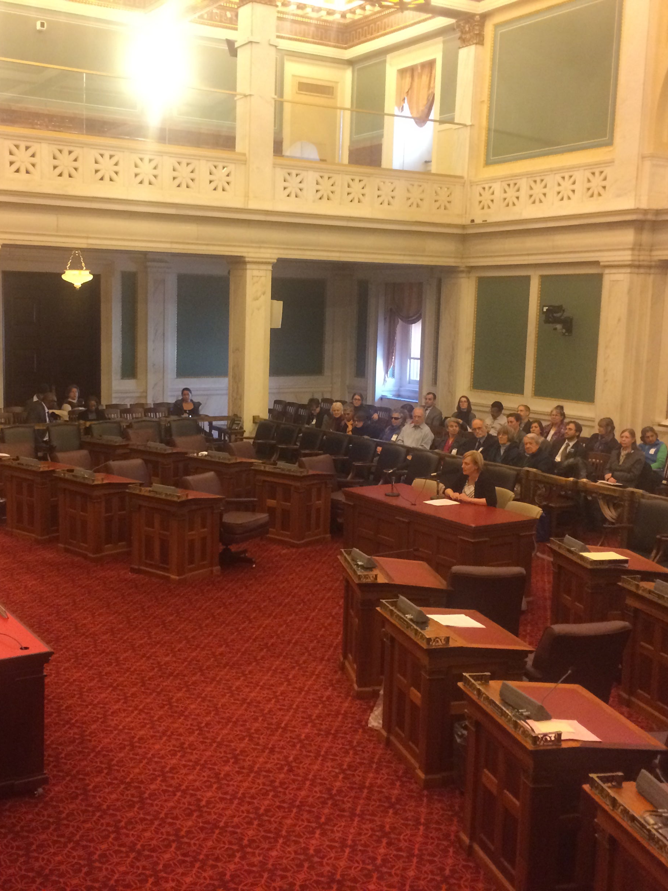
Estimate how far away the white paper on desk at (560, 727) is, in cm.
389.8
